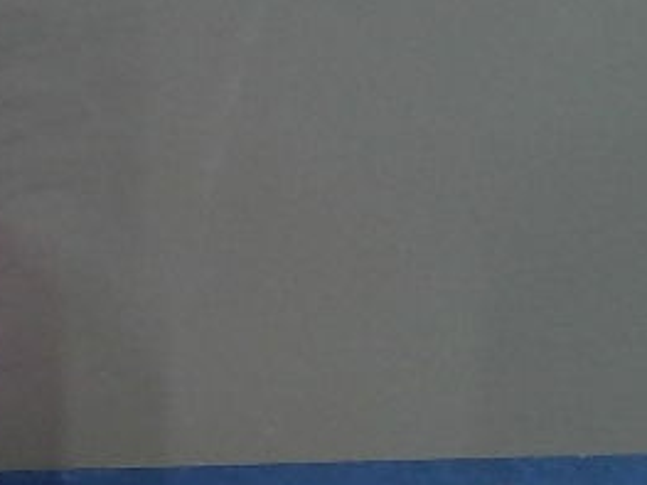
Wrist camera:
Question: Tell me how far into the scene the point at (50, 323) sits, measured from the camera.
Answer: 29.3 centimetres.

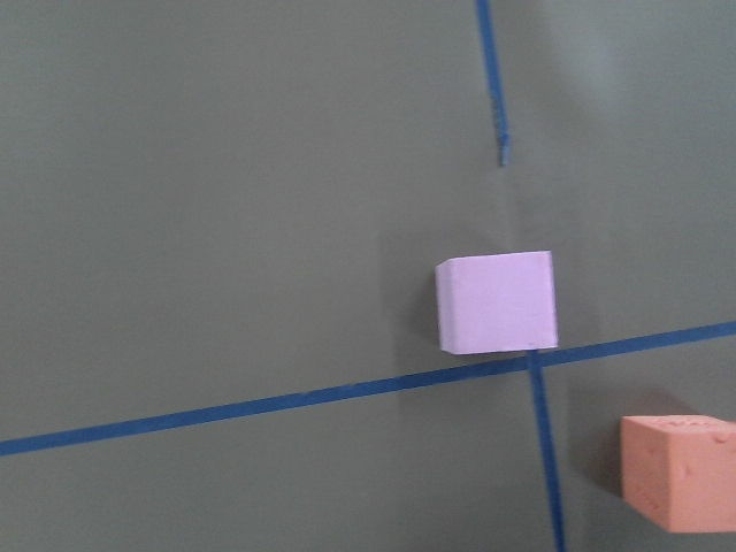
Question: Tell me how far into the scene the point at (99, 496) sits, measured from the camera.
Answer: 36.2 centimetres.

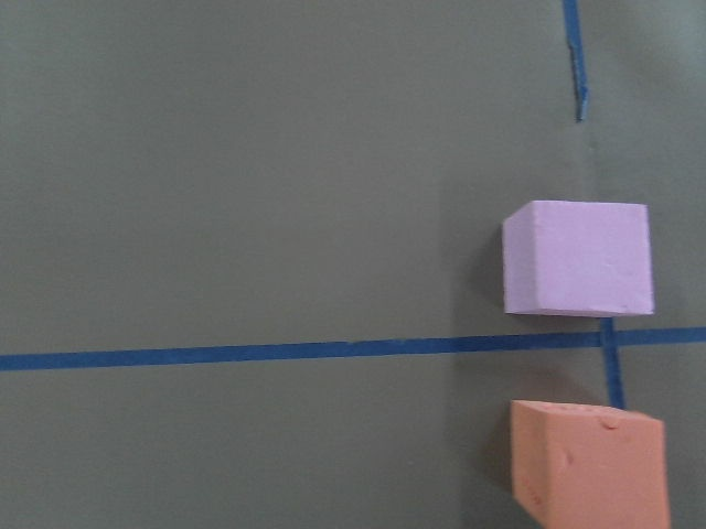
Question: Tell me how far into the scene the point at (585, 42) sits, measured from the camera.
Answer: 34.9 centimetres.

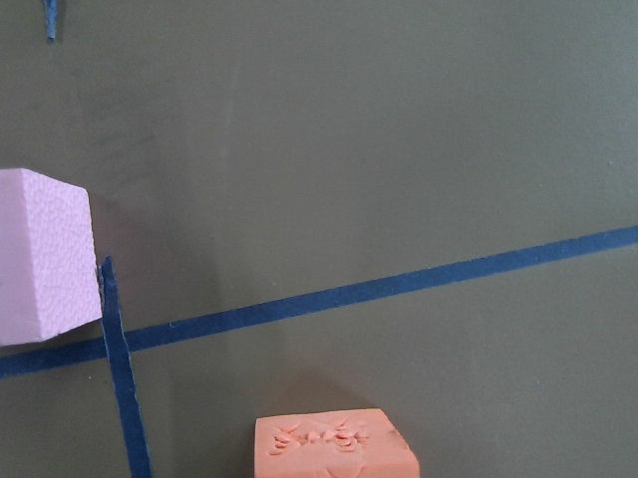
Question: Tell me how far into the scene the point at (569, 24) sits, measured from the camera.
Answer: 24.8 centimetres.

